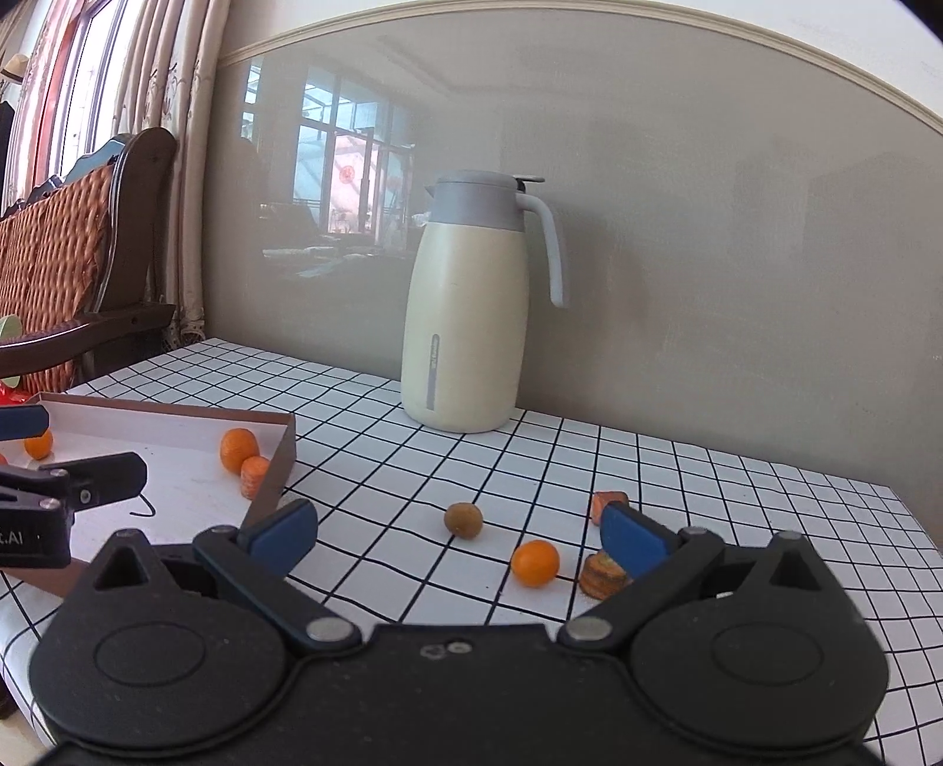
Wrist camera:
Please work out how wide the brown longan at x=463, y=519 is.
Around 2.8 cm

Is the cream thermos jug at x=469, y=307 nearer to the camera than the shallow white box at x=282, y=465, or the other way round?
The shallow white box

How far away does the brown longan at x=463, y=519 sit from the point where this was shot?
Around 30.5 cm

